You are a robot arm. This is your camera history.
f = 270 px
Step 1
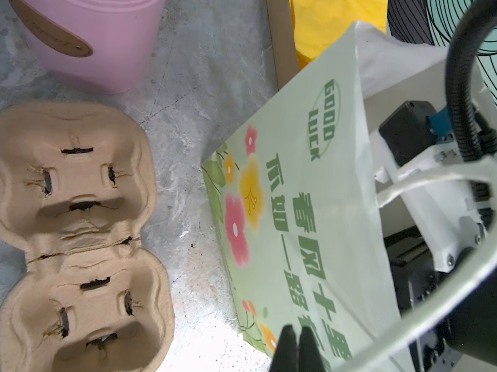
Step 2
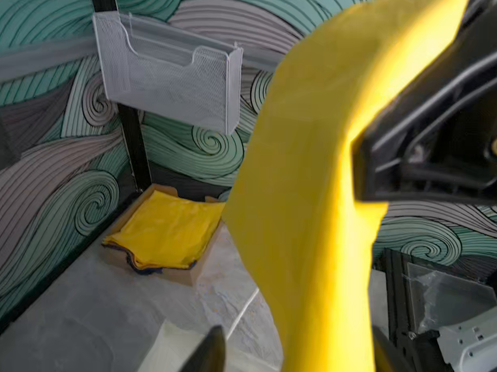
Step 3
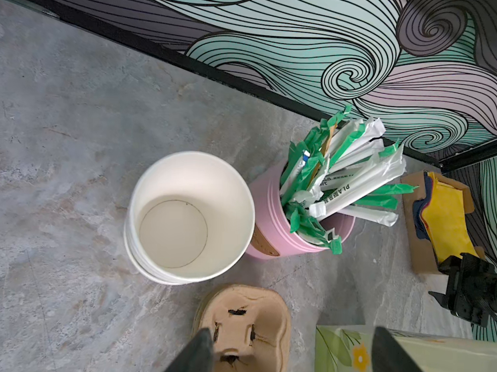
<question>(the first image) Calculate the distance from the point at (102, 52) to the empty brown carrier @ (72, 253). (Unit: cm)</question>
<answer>14.8 centimeters</answer>
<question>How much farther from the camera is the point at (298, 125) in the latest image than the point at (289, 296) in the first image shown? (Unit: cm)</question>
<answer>31.2 centimeters</answer>
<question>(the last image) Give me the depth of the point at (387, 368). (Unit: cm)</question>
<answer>7.4 centimeters</answer>
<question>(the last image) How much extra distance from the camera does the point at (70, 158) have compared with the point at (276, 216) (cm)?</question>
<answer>8.0 centimeters</answer>
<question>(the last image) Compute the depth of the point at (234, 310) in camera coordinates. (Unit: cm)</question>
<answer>33.3 centimeters</answer>
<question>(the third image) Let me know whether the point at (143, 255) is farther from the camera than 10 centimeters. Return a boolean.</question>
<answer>true</answer>
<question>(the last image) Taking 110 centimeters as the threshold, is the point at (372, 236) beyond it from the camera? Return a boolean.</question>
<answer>false</answer>
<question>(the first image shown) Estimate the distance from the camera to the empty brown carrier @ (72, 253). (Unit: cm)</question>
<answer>22.6 centimeters</answer>
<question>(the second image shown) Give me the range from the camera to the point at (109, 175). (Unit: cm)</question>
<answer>77.1 centimeters</answer>
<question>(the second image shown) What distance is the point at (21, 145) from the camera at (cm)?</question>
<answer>55.7 centimeters</answer>
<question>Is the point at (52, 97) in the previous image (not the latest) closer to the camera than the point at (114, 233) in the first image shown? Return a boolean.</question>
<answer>false</answer>
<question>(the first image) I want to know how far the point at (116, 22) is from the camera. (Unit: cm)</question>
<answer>20.4 centimeters</answer>
